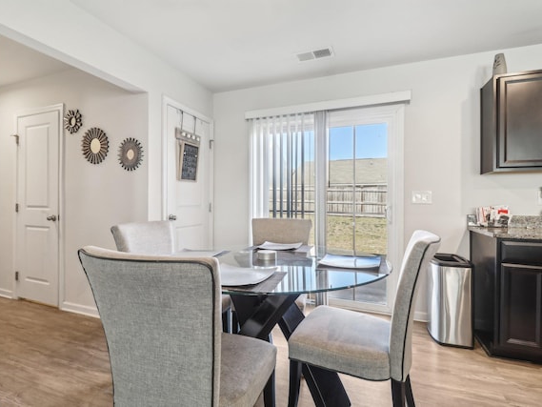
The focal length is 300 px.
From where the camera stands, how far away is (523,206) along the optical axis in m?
2.63

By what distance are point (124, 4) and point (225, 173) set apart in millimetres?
1989

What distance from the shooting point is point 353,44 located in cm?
258

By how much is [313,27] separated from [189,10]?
3.08 feet

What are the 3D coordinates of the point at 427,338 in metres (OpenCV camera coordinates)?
(1.32, 1.15, 2.55)

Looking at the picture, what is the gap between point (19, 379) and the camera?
1.91 m

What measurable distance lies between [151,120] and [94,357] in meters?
2.00

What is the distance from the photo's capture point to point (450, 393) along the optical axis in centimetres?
181

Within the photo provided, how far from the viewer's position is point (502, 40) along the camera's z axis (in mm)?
2536

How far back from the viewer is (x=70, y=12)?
2014 millimetres

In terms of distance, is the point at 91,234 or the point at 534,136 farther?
the point at 91,234

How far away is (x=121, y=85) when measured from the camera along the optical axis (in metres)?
2.56

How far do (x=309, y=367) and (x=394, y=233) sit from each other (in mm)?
1939

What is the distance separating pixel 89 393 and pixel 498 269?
113 inches

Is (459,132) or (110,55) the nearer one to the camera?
(110,55)

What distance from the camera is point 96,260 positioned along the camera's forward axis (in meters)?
0.86

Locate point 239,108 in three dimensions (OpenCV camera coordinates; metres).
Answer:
(-0.38, -1.16, 3.62)

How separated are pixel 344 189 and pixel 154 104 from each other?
207 centimetres

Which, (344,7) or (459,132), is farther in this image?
(459,132)

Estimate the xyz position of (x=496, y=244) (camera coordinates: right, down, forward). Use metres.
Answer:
(1.65, 0.30, 2.21)

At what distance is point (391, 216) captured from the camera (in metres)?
3.05
